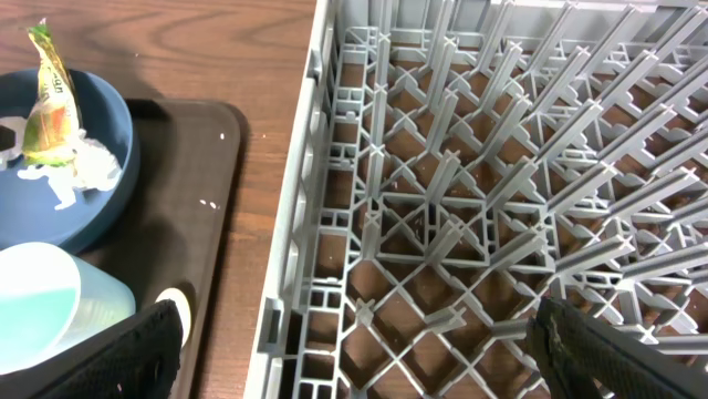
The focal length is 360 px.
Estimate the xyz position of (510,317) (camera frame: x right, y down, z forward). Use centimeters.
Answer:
(12.5, 9.4, 28.0)

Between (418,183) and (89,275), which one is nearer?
(89,275)

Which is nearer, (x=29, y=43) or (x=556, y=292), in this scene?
(x=556, y=292)

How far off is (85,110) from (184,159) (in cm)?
10.6

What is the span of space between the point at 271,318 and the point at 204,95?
27.6 cm

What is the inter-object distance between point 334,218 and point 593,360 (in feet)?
0.823

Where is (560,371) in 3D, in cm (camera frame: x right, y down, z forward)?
(4.8, 3.9, 8.1)

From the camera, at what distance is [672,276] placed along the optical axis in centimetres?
29.0

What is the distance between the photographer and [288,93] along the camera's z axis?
0.383 metres

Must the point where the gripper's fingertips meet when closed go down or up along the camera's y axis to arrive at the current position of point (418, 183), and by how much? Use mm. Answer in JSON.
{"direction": "up", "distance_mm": 48}

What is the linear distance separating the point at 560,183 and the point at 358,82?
218 millimetres

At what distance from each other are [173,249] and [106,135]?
134mm

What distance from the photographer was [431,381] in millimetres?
273

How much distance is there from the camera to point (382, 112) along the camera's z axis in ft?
0.937

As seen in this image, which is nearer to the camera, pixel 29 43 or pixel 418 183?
pixel 418 183

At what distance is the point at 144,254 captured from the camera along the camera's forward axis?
1.031ft

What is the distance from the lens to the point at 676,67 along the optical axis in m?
0.374

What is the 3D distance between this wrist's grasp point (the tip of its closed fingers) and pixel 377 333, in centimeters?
19.6

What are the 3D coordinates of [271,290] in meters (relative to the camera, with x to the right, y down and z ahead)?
(-0.045, 0.053, 0.203)

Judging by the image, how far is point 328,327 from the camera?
11.16 inches

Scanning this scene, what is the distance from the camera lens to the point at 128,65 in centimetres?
40.1

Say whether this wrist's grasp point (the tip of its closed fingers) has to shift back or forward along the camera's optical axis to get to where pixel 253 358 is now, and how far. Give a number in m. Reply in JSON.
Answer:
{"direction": "forward", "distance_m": 0.095}

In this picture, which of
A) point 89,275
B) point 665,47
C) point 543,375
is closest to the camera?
point 543,375

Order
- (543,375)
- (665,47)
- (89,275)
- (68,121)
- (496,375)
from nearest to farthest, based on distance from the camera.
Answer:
(543,375) < (89,275) < (496,375) < (68,121) < (665,47)

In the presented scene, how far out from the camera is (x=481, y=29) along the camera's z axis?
38.8 centimetres

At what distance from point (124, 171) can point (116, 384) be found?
269 mm

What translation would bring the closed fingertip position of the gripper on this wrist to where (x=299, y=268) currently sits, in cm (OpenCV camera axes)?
(-3.6, 1.5, 15.7)
